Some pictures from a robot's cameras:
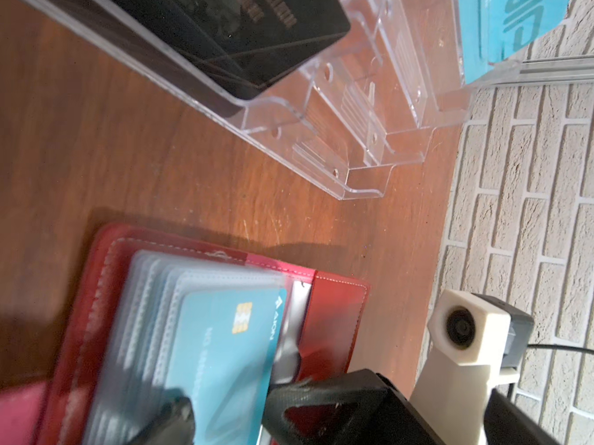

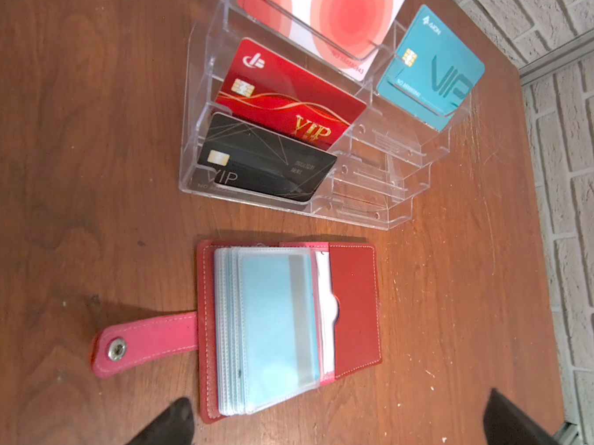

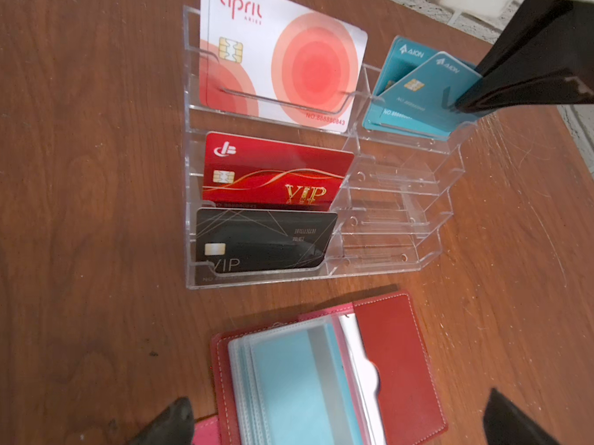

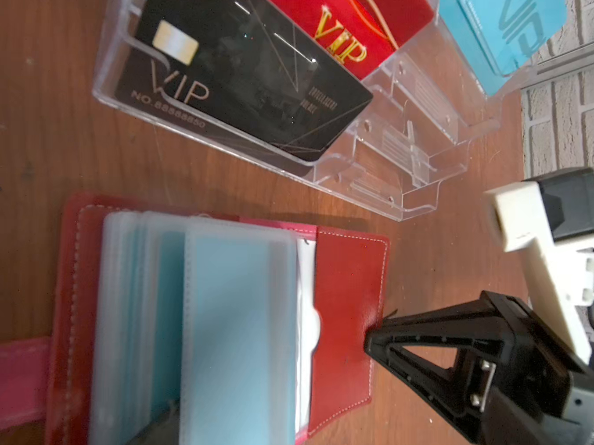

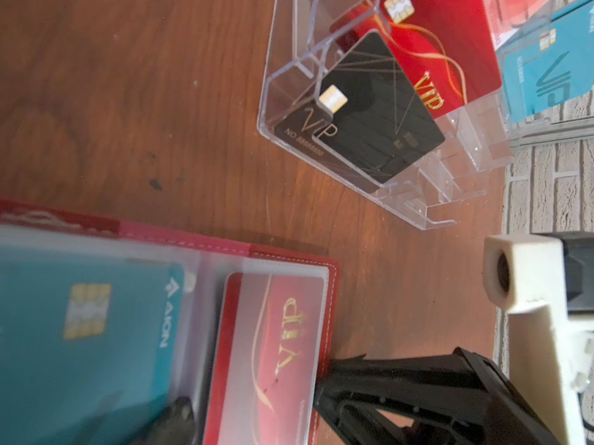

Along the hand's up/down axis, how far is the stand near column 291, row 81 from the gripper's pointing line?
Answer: up: 8.8 centimetres
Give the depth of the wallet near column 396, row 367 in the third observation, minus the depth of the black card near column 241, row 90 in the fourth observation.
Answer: 11.2 centimetres
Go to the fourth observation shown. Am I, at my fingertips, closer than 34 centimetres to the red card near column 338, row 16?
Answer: yep
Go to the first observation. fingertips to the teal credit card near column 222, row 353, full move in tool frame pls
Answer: left: 4.1 centimetres, up: 0.7 centimetres, forward: 1.7 centimetres
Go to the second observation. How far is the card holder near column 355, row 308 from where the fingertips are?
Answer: approx. 16.2 centimetres
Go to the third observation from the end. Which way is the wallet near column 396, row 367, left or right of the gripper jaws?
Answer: right
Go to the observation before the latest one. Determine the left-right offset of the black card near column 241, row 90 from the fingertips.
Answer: left: 3.6 centimetres
